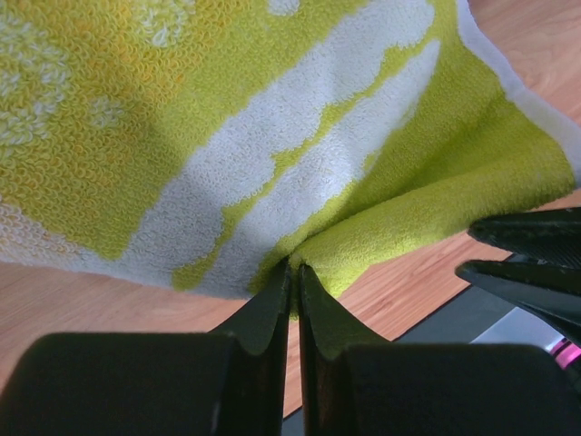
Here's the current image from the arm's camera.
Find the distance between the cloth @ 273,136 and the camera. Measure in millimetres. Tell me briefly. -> 104 millimetres.
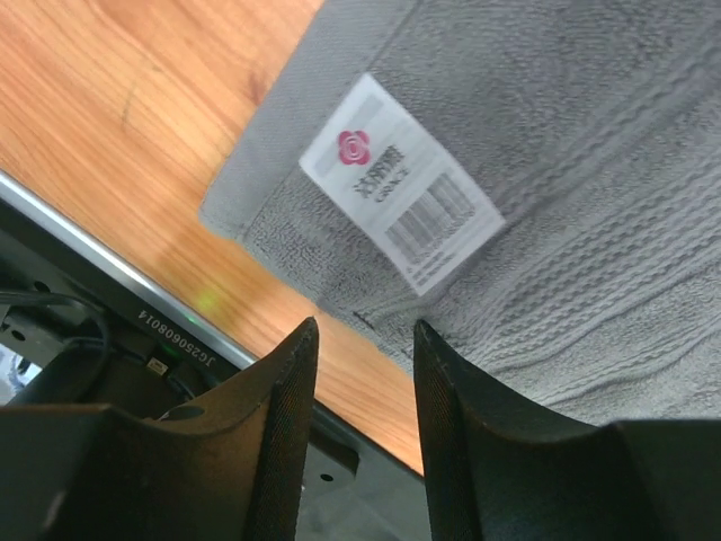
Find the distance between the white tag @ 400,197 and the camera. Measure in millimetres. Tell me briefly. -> 125 millimetres.
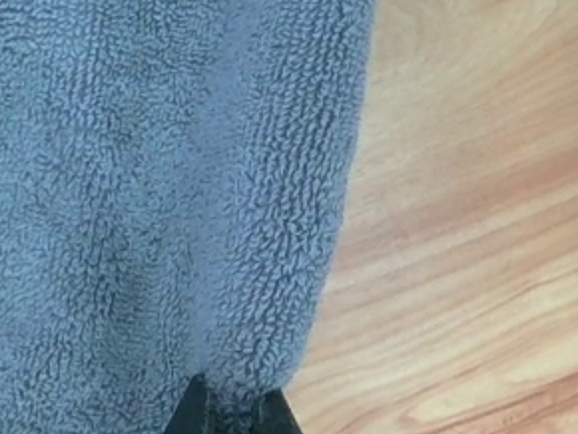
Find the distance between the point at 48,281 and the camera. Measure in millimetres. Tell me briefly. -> 158 millimetres.
